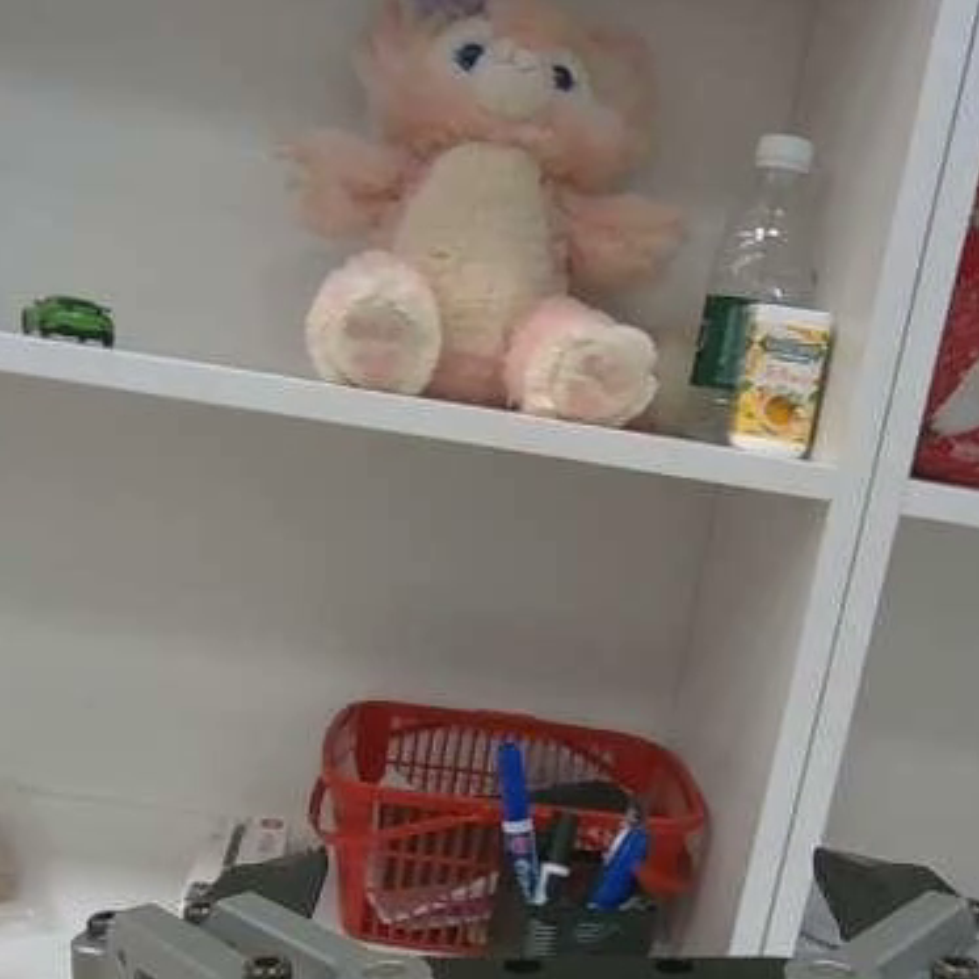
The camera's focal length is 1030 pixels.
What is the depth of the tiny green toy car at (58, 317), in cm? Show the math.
True size ≈ 5.4 cm
Edge pixels: (22, 312), (113, 325)
Size in pixels = sqrt((113 - 22)^2 + (325 - 312)^2) = 92 px
Distance from the camera = focal length * true size / size in pixels = 1030 * 5.4 / 92 = 60.5 cm
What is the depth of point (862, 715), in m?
0.83
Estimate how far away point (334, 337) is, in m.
0.53
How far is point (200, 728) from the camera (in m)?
0.80
